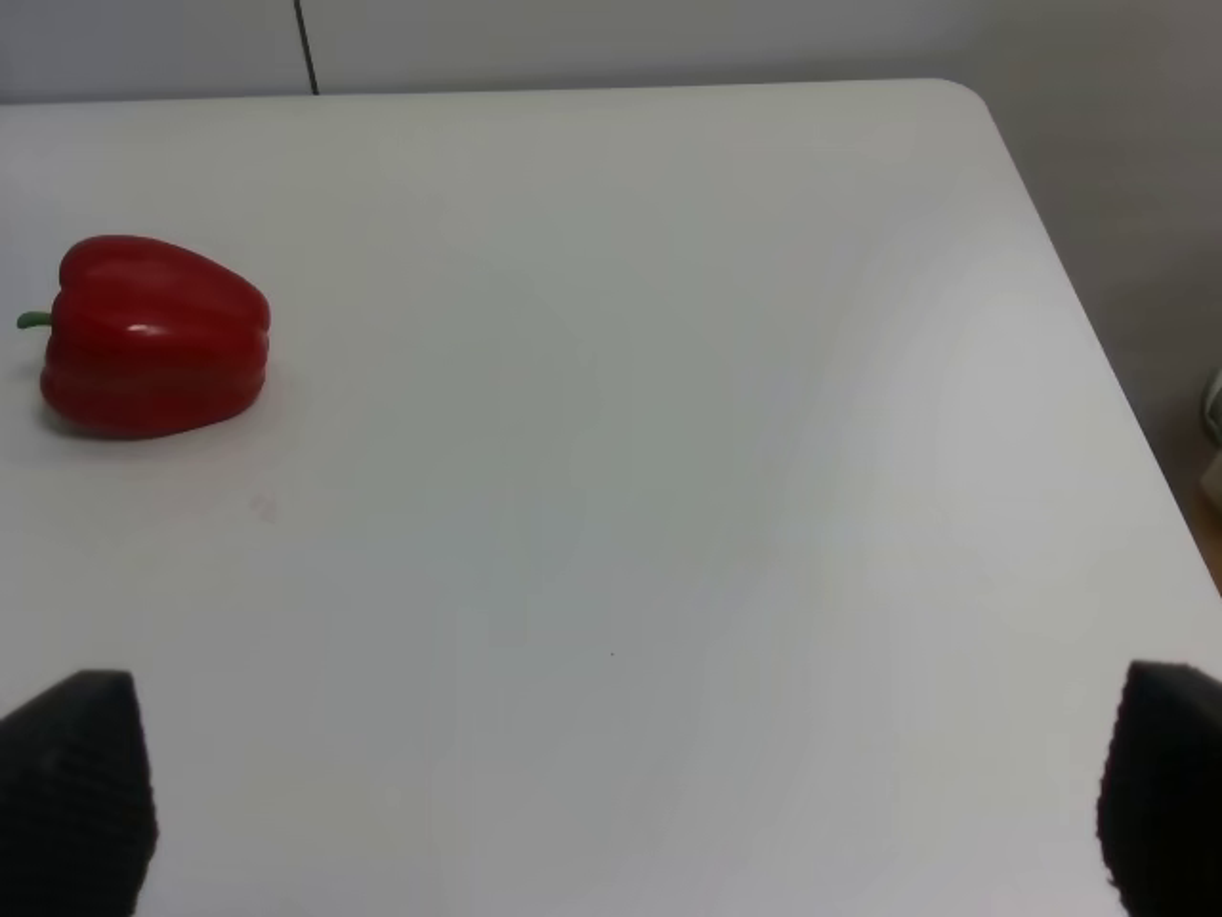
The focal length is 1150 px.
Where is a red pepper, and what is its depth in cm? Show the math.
Position in the image: (159, 333)
Edge pixels: (143, 239), (143, 436)
Apparent size = 436 − 239 = 197 px
True size ≈ 8.0 cm
Depth = focal length × true size ÷ apparent size = 1150 × 8.0 ÷ 197 = 46.7 cm
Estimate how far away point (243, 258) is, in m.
0.58
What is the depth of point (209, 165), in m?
0.63
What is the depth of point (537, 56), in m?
0.67
